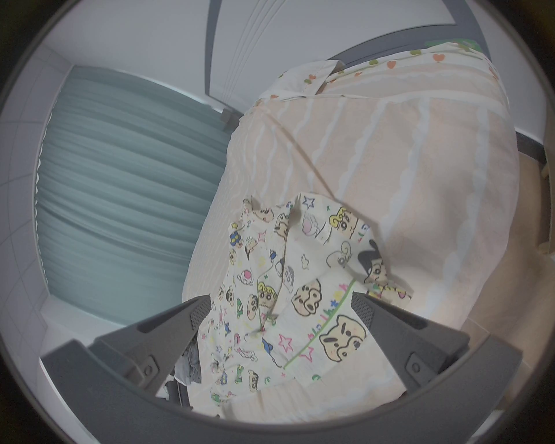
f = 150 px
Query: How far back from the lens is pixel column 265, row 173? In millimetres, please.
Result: 367 millimetres
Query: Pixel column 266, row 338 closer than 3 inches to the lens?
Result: No
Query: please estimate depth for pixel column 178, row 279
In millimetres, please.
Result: 1661 millimetres
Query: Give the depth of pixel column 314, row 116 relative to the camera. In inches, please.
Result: 10.1 inches
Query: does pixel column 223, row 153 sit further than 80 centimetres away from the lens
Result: Yes
